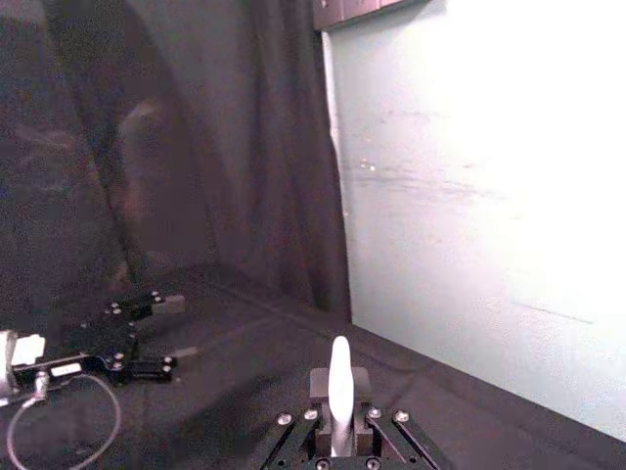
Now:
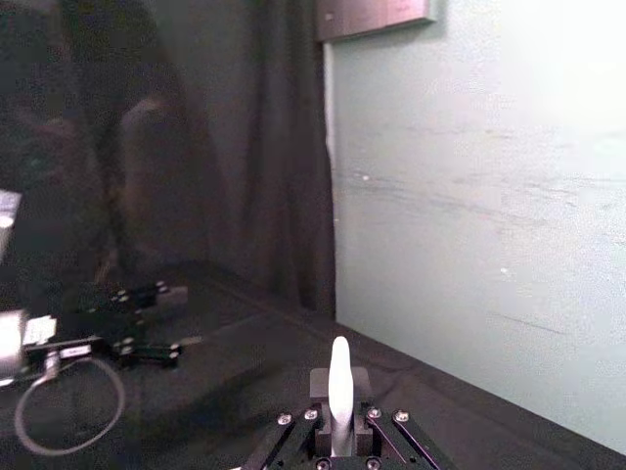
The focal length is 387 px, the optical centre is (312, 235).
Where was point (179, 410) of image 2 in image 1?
[181, 423]
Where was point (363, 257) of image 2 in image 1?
[375, 250]
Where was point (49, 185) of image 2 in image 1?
[51, 197]
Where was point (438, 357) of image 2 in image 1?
[460, 352]
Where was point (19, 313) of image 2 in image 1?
[5, 334]
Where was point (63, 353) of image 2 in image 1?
[54, 372]
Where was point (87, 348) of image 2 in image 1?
[78, 365]
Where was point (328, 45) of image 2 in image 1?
[326, 33]
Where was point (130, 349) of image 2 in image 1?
[121, 365]
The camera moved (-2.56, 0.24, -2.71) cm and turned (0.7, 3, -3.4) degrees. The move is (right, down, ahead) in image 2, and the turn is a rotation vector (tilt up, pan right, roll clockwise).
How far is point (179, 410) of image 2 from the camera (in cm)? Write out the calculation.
In image 1: (181, 423)
Lens distortion: small
Corrected for the turn = (181, 423) rotated by (-0.7, -3, 3.4) degrees = (146, 424)
Disparity in x = 146 - 179 = -33 px
Pixels from centre = 146 - 312 = -166 px
Depth = (focal length * move right - pixels from centre * move ahead) / disparity = (387 * (-2.56) - (-166) * (-2.71)) / (-33) = (-990.72 - 449.86) / (-33) = -1440.58 / (-33) = 43.7 cm
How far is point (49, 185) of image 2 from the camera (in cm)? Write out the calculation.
In image 1: (51, 197)
Lens distortion: small
Corrected for the turn = (51, 197) rotated by (-0.7, -3, 3.4) degrees = (24, 184)
Disparity in x = 24 - 49 = -25 px
Pixels from centre = 24 - 312 = -288 px
Depth = (focal length * move right - pixels from centre * move ahead) / disparity = (387 * (-2.56) - (-288) * (-2.71)) / (-25) = (-990.72 - 780.48) / (-25) = -1771.2 / (-25) = 70.8 cm
